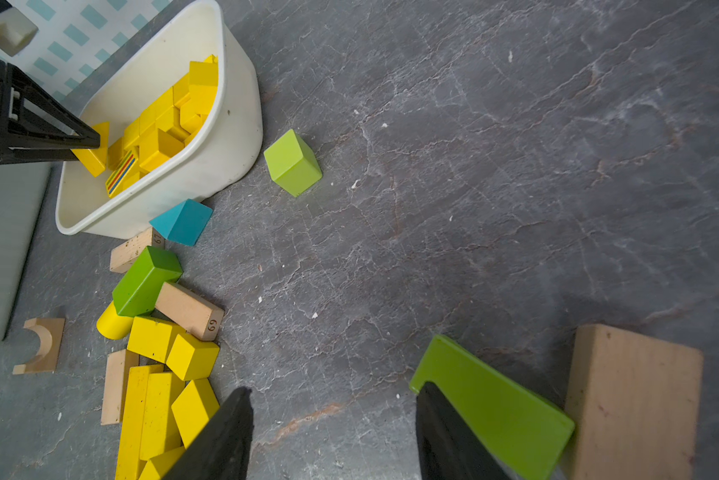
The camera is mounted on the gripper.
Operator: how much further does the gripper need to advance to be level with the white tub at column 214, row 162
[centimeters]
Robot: 18.0 centimeters
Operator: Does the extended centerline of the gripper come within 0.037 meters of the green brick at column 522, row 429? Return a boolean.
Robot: false
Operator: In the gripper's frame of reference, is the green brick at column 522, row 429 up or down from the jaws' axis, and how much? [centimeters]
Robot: down 2.7 centimeters
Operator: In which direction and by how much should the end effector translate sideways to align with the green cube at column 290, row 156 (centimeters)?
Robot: left 3.1 centimeters
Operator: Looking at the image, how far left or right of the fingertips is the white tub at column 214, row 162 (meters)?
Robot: left 0.099 meters
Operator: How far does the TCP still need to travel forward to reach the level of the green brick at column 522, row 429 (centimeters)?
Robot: 1.1 centimeters
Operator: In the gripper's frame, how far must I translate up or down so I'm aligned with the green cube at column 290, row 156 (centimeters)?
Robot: up 4.9 centimeters
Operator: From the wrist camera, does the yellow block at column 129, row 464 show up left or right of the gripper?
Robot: left
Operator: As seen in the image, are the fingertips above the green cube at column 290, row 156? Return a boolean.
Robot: false
